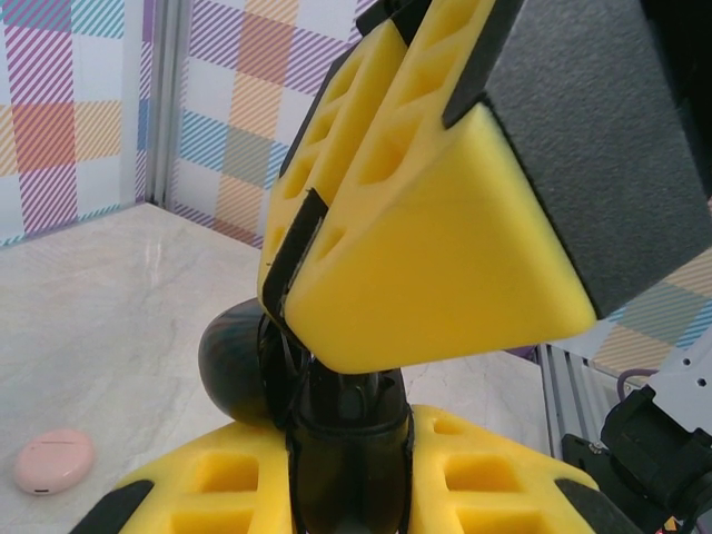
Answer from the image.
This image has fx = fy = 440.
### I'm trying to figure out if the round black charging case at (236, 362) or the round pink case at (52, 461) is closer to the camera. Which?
the round black charging case

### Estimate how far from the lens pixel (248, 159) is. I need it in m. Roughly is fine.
roughly 0.77 meters

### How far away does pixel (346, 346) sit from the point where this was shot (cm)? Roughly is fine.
roughly 6 centimeters

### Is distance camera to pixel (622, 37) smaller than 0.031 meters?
no

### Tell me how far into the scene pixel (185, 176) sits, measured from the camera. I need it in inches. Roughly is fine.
roughly 32 inches

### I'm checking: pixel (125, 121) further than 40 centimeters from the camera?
yes

